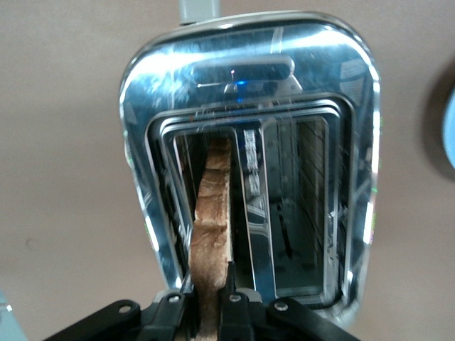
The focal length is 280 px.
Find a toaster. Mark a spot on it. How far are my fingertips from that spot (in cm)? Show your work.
Where the fingertips would meet: pixel (212, 277), depth: about 16.4 cm
Toaster: pixel (280, 83), depth: about 14.4 cm
Forward = object depth - fingertip depth = 14.4 - 16.4 = -2.0 cm
Right of the fingertips: about 3.7 cm
Down from the fingertips: about -10.9 cm
Total distance = sqrt(forward^2 + right^2 + down^2) = sqrt((-2.0)^2 + 3.7^2 + (-10.9)^2) = 11.7 cm
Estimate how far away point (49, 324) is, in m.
0.49
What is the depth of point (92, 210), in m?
0.39
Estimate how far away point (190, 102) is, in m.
0.15
